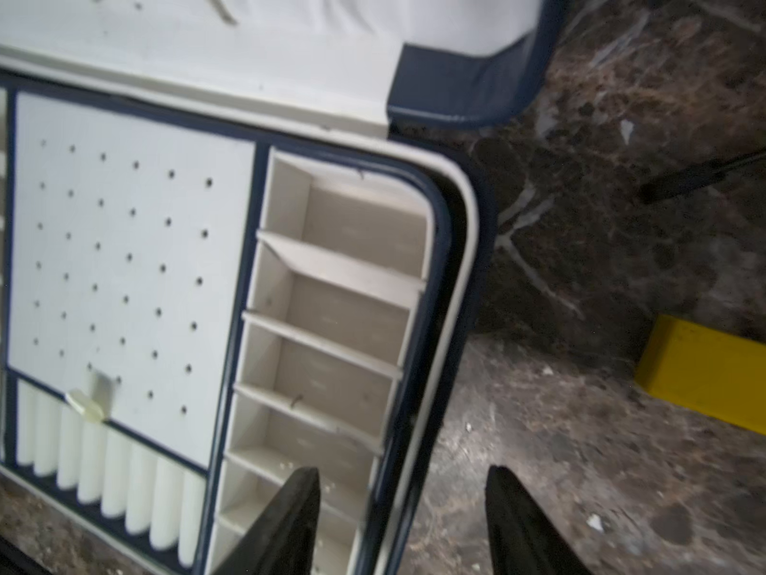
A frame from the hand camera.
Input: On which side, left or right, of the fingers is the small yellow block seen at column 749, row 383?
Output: Right.
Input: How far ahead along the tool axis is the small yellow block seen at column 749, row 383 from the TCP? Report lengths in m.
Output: Roughly 0.03 metres.
